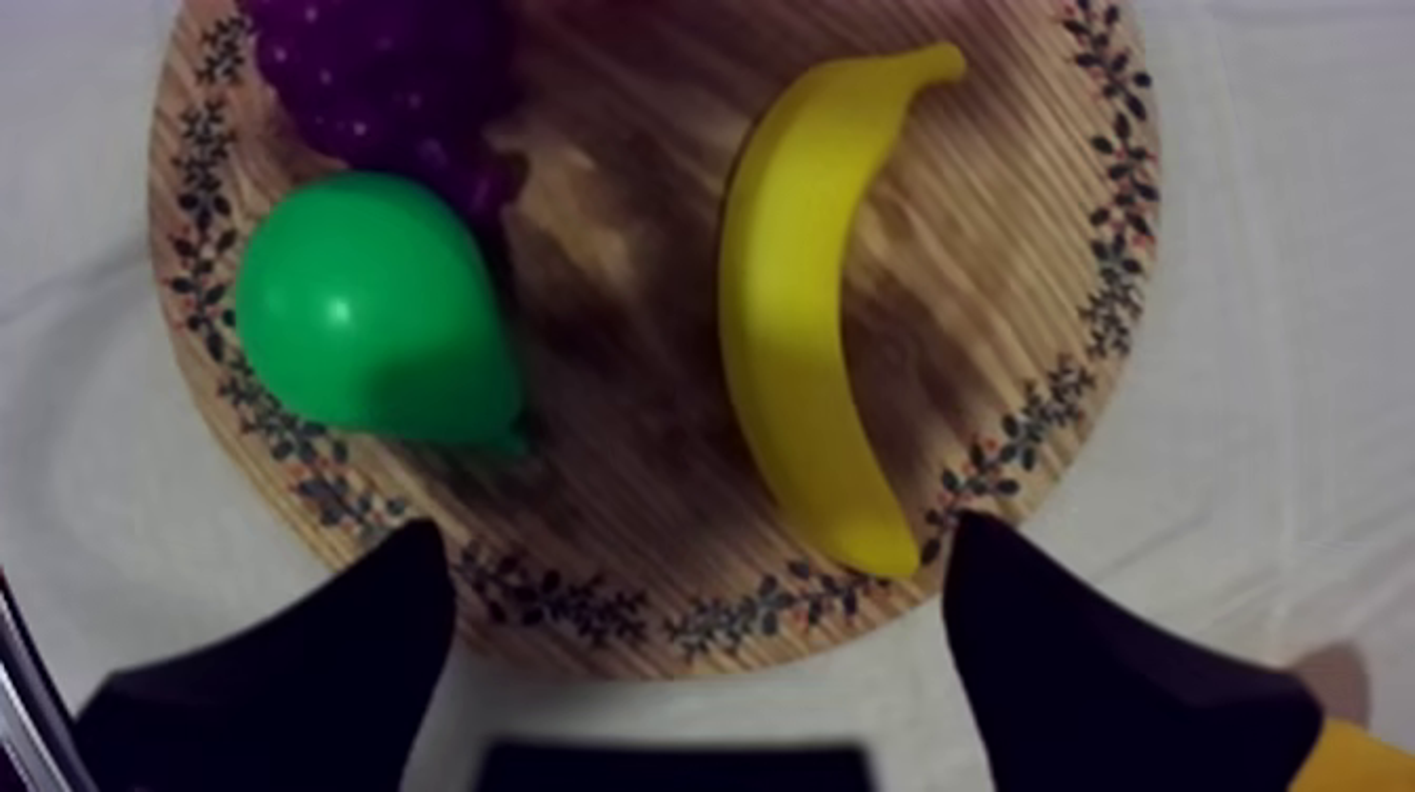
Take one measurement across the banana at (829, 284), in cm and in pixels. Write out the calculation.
Physical span: about 12.7 cm
Edges: (806, 541), (851, 59)
Apparent span = sqrt((851 - 806)^2 + (541 - 59)^2) = 484 px
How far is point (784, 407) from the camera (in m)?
0.197
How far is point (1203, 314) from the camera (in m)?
0.247
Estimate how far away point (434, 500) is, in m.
0.220
